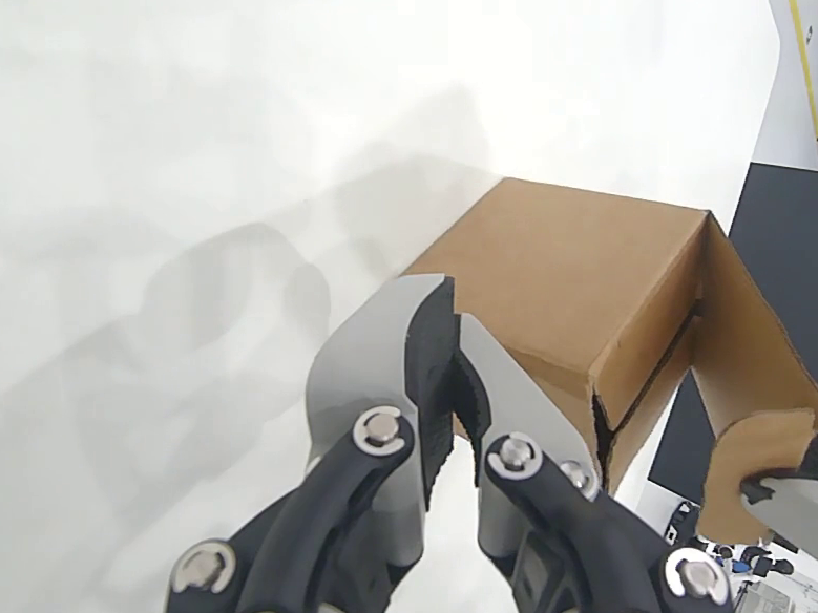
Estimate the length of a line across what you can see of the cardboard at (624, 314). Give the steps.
Physical size ≈ 13.5 cm
Opposite edges: (501, 181), (768, 470)
Size in pixels = √((768 − 501)² + (470 − 181)²) = 393 px
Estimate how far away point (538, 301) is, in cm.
15.2
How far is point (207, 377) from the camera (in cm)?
13.4
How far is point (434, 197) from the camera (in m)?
0.182
